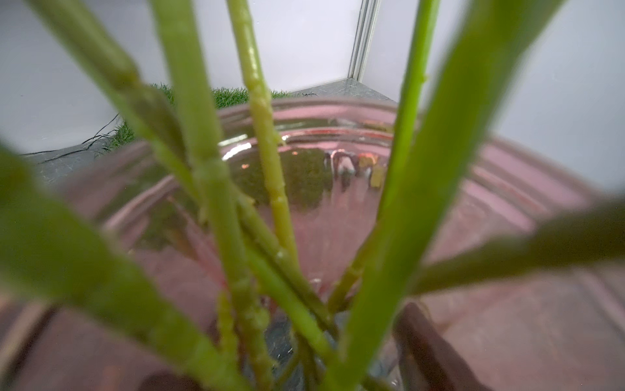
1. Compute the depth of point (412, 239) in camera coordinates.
3.6 centimeters
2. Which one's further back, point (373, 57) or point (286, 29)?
point (373, 57)
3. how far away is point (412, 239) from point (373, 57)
73.1 centimeters
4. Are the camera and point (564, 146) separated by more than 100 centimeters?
no
